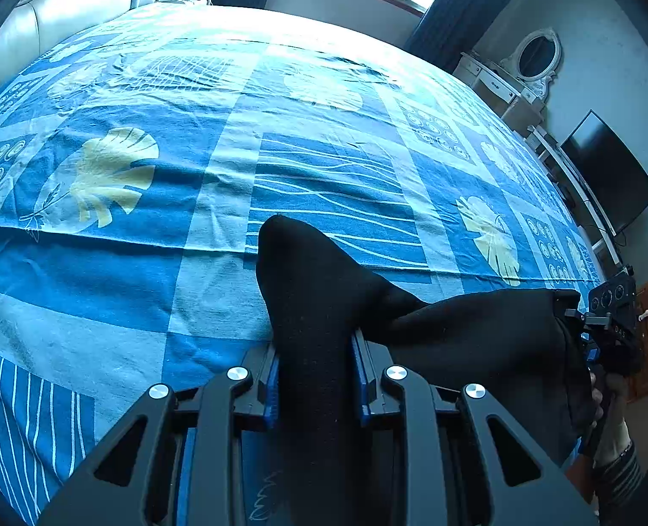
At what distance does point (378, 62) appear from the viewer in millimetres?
587

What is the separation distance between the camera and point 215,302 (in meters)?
0.141

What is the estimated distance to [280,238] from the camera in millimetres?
127

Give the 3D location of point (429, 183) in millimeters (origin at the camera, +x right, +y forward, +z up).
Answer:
(127, 286, 95)

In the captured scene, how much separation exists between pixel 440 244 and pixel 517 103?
2.429 metres

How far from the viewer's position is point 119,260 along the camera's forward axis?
130 mm

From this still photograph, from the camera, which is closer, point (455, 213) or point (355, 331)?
point (355, 331)

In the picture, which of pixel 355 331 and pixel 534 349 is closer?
pixel 355 331

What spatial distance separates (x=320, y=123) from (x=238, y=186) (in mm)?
149

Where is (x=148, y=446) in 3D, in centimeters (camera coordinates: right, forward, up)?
(-4.2, 4.1, -4.5)

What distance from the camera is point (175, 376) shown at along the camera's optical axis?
0.112 m

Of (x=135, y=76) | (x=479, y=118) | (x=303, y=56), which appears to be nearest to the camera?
(x=135, y=76)

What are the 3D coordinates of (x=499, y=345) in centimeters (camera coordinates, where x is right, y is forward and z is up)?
(11.9, 14.1, -5.6)

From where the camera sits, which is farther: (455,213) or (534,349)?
(455,213)

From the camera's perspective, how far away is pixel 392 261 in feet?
0.653

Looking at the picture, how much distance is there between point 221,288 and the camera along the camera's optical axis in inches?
5.78

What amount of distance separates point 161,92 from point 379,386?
1.210ft

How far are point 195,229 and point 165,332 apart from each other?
0.235ft

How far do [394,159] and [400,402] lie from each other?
0.918 feet

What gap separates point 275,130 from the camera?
243mm

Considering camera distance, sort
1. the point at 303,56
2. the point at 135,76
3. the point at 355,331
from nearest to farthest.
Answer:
the point at 355,331 < the point at 135,76 < the point at 303,56

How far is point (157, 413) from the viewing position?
0.171ft

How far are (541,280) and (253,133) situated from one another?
42.8cm
